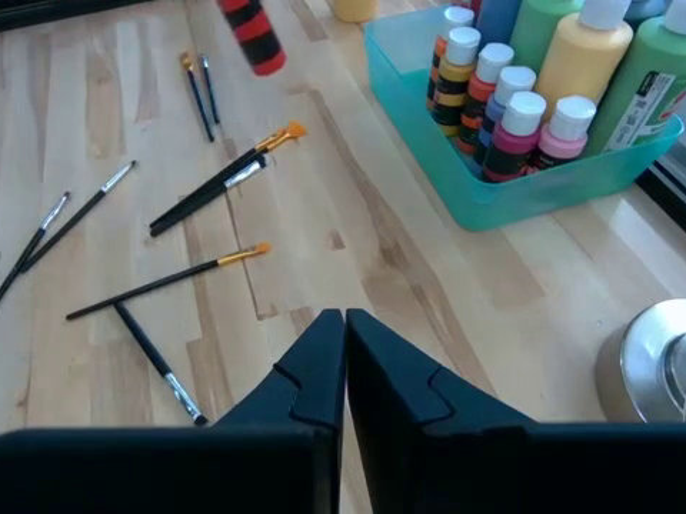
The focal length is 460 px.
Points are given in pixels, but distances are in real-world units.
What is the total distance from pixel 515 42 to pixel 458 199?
0.451 ft

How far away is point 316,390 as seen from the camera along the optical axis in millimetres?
67

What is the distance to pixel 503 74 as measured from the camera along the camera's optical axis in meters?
0.371

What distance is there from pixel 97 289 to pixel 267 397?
1.186 ft

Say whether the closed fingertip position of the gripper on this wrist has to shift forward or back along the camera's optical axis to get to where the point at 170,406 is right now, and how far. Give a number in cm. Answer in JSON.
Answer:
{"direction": "forward", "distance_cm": 20.5}

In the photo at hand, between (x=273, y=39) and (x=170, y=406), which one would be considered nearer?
(x=170, y=406)

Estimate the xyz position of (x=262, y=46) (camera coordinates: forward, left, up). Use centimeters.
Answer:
(38.6, 6.9, 17.9)

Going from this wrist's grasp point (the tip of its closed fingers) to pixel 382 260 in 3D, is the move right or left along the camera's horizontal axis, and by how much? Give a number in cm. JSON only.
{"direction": "right", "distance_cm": 3.0}

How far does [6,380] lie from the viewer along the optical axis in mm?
324

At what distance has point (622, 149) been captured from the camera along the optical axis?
37.0cm

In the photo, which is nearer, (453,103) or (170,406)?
(170,406)

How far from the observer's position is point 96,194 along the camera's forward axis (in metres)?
0.426

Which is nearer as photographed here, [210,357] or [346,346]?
[346,346]

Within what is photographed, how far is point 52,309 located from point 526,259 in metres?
0.389

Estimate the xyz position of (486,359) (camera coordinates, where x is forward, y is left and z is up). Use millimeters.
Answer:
(337, -101, -72)

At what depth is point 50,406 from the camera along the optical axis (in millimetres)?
313

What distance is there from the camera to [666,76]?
0.331 metres

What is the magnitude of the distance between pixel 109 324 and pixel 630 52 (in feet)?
1.425

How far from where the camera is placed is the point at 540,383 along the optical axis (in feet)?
1.072

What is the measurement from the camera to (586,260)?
0.388 metres

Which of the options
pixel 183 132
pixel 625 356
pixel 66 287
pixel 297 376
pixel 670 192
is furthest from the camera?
pixel 183 132

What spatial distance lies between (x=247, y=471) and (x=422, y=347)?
31.9 cm

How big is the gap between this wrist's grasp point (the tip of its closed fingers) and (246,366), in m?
0.241

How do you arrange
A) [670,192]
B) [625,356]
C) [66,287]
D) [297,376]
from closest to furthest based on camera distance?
[297,376] < [625,356] < [66,287] < [670,192]

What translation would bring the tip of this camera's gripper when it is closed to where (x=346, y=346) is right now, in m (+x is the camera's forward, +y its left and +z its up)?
(-0.021, 0.001, 0.001)

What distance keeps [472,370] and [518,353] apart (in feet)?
0.120

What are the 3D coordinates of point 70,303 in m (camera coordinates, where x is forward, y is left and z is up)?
(0.362, 0.223, -0.038)
